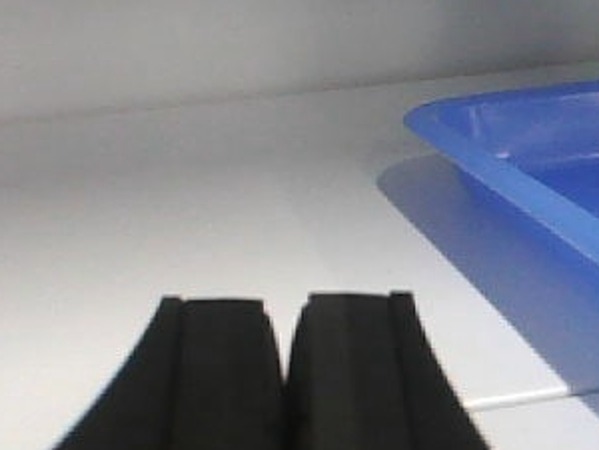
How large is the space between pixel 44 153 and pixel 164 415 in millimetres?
418

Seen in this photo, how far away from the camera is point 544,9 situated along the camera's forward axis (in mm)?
592

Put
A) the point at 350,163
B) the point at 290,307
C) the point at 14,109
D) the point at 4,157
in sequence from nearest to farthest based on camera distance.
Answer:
the point at 290,307 < the point at 350,163 < the point at 4,157 < the point at 14,109

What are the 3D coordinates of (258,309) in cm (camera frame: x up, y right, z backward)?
(-0.9, -0.4, -10.9)

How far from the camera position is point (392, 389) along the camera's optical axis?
9.5 cm

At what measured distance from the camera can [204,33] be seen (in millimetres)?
559

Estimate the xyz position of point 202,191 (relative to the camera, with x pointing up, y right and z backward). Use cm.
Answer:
(1.4, -4.1, -41.7)

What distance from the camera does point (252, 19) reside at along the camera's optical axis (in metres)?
0.56

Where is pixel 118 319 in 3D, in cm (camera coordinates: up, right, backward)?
(-2.8, -5.5, -30.5)

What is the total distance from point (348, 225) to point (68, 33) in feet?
0.84

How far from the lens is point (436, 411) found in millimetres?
93

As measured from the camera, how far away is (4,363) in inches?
11.15

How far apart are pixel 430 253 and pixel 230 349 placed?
23.7cm

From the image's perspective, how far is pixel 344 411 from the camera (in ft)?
0.30

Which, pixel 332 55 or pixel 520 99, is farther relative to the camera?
pixel 332 55

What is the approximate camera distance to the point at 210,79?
0.57m

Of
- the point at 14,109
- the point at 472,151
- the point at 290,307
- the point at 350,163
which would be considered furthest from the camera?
the point at 14,109

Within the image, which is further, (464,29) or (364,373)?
(464,29)

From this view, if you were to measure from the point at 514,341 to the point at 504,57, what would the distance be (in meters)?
0.36

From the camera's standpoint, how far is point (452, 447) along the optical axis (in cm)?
8.8

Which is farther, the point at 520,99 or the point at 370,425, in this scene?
the point at 520,99

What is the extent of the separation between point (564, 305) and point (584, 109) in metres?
0.14

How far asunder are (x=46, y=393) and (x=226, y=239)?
4.33 inches
